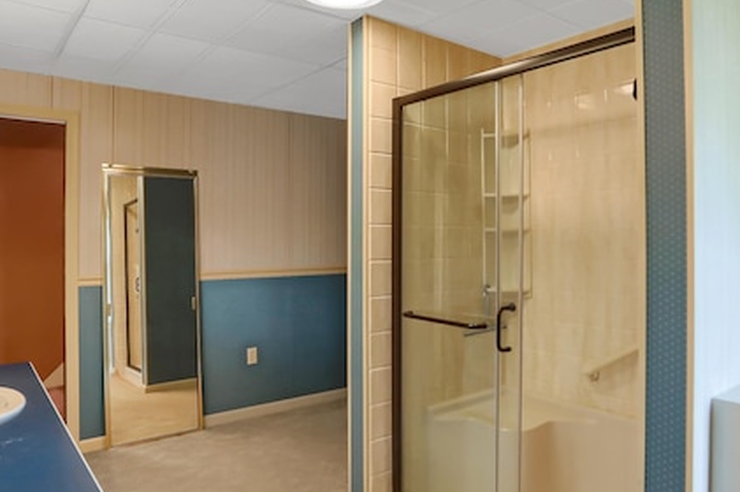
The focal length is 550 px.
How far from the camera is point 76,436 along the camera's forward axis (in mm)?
3490

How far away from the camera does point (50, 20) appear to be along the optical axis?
254 centimetres

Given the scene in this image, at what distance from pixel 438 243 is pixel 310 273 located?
2292 millimetres

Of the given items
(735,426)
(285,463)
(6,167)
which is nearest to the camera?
(735,426)

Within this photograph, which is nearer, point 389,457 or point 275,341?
point 389,457

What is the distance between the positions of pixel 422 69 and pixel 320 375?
9.29ft

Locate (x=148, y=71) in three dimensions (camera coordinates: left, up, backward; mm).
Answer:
(1270, 1011, -3289)

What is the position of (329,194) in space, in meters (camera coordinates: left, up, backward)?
(0.33, 0.43, -4.65)

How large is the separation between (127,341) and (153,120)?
148 centimetres

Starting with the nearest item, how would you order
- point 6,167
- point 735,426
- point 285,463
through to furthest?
point 735,426, point 285,463, point 6,167

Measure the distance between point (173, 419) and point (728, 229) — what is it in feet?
11.8

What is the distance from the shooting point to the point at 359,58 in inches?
96.9

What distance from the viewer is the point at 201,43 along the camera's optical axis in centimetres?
280

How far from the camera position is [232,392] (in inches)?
163

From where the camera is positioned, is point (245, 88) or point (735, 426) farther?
point (245, 88)

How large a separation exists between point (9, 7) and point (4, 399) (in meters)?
1.63

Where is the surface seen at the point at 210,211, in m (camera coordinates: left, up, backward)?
(1.14, 0.24, -4.04)

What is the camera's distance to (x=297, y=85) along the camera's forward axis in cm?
354

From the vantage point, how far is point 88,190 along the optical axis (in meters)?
3.56

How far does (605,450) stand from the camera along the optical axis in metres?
2.45

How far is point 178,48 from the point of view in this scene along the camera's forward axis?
289cm

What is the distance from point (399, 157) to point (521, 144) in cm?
56

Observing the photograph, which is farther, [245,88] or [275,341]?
[275,341]
